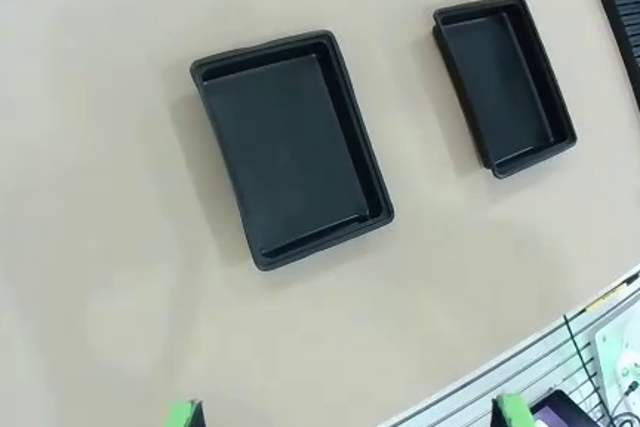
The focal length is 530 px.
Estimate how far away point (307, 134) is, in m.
0.49
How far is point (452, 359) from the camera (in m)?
0.56
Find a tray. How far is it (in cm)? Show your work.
Location: (280, 106)
Endpoints: (260, 47), (327, 246)
Size in the image = sqrt((327 - 260)^2 + (246 - 47)^2) = 210 px
True size: about 18.9 cm
Distance = focal length * true size / size in the image = 530 * 18.9 / 210 = 47.7 cm
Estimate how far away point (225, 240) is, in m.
0.47
